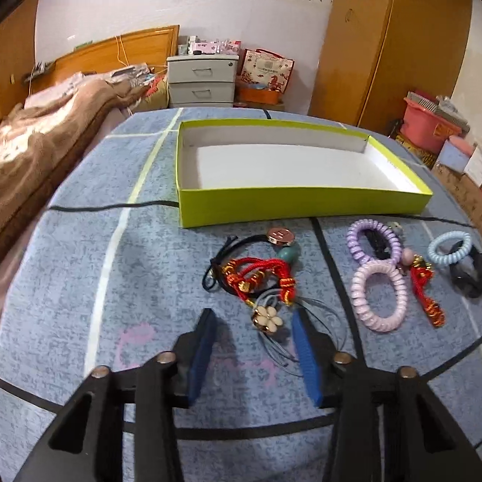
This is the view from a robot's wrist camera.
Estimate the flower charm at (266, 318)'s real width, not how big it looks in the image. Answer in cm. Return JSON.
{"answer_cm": 1.6}
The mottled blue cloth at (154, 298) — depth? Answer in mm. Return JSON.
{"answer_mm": 127}
